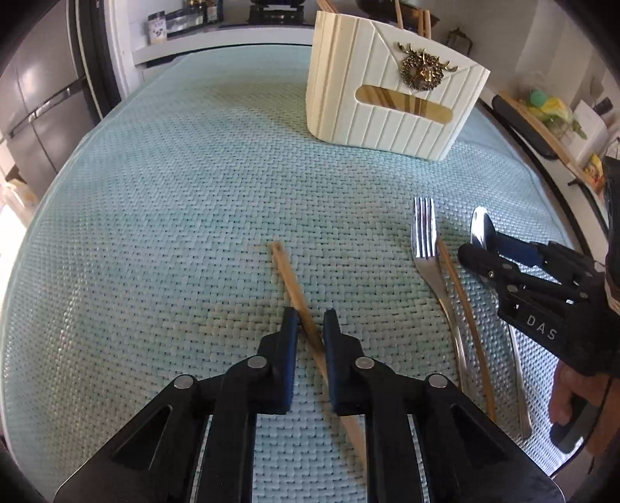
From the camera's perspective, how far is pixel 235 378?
67 mm

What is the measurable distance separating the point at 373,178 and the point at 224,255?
0.437ft

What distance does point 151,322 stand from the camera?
0.115 m

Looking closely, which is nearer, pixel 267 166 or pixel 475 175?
pixel 267 166

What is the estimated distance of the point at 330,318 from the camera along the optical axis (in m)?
0.112

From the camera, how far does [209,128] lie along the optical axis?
211 mm

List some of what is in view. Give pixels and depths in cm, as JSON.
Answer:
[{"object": "fork", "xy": [426, 247], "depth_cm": 15.6}, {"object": "pale green woven mat", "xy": [174, 213], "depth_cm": 15.4}, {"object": "white ribbed utensil holder", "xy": [391, 88], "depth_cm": 15.3}, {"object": "wooden chopstick", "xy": [295, 286], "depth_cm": 13.5}]

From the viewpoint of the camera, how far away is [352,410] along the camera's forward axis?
2.49 inches

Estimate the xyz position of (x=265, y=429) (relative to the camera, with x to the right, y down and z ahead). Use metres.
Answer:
(-0.021, 0.087, 0.096)

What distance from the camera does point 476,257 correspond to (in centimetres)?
13.5

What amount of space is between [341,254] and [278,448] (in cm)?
12.0

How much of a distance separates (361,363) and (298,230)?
101 mm

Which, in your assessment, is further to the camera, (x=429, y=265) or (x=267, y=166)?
(x=267, y=166)

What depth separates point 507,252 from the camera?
151 millimetres

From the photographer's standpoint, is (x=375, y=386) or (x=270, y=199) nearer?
(x=375, y=386)

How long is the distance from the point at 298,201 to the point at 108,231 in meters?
0.155

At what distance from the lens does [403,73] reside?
0.138 metres

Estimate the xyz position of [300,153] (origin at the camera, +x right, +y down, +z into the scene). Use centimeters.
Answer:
(-0.6, -9.2, 20.0)
